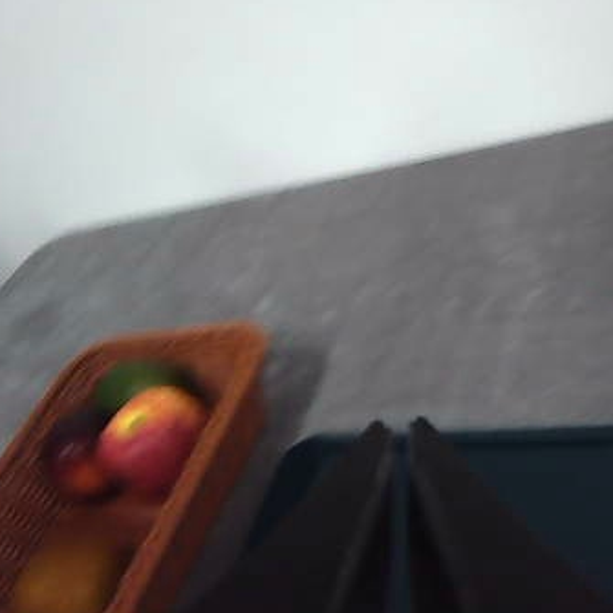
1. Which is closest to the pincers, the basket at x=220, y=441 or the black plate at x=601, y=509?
black plate
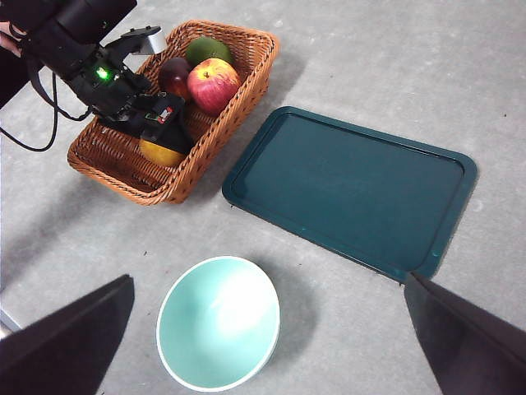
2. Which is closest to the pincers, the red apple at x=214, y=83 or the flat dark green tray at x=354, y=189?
flat dark green tray
